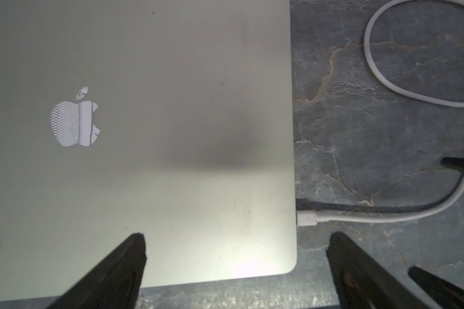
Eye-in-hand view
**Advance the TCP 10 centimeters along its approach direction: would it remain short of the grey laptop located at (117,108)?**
No

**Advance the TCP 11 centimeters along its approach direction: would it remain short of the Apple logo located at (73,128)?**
No

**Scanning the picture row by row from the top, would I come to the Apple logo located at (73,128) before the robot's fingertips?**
Yes

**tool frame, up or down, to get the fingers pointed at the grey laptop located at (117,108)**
Up

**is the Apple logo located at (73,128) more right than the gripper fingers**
No

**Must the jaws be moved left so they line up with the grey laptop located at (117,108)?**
Yes

